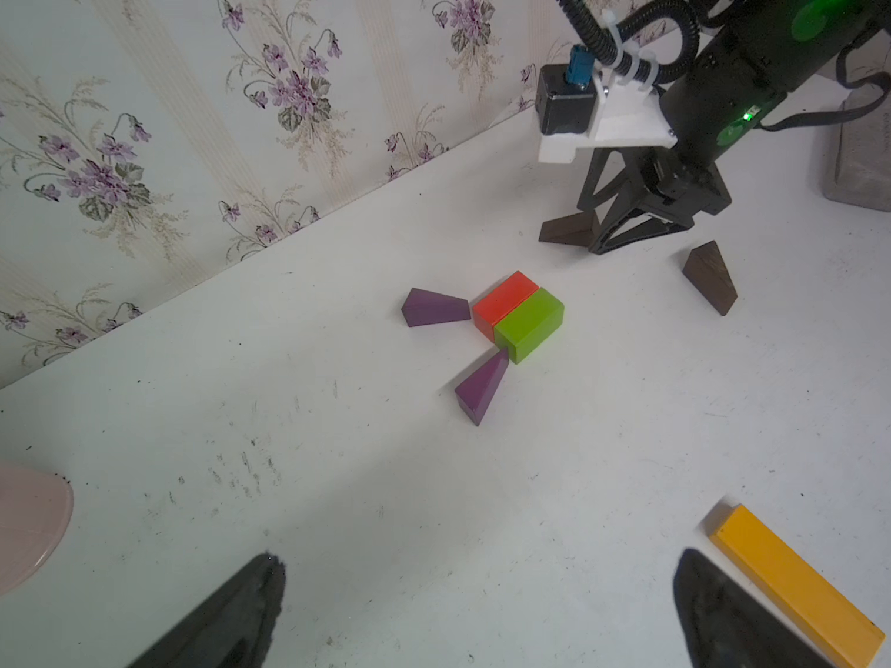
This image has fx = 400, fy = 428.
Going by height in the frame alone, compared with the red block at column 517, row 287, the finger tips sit lower.
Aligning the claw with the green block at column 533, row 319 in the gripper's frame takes 49 millimeters right and 49 millimeters down.
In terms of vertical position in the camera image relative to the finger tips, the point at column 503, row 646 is further down.
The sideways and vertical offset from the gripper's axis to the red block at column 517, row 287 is 37 millimeters right and 32 millimeters down.
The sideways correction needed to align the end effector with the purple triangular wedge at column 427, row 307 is 47 millimeters left.
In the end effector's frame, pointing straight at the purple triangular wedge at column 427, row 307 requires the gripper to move down.
